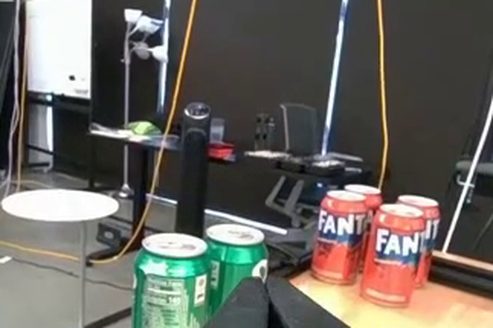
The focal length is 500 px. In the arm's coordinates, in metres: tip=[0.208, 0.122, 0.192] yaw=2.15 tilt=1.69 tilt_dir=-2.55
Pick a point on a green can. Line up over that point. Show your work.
Green can: at (171, 260)
Spot straight below the gripper: below the image
Gap right in the image ~ -0.035 m
Gap up in the image ~ 0.275 m
Image right, in the arm's axes = (cos(yaw), sin(yaw)) = (cos(2.15), sin(2.15)) = (-0.547, 0.837)
Image up, in the arm's axes = (-sin(yaw), cos(yaw)) = (-0.837, -0.547)
Move = gap right * image right + gap up * image up = -0.035 * (-0.547, 0.837) + 0.275 * (-0.837, -0.547) = (-0.211, -0.180) m
Target = tip + move = (0.208, 0.122) + (-0.211, -0.180) = (-0.003, -0.058) m
Distance to move = sqrt((-0.211)**2 + (-0.180)**2) = 0.277 m
Lined up before moving (within 0.02 m)? 0.277 >= 0.02, so no
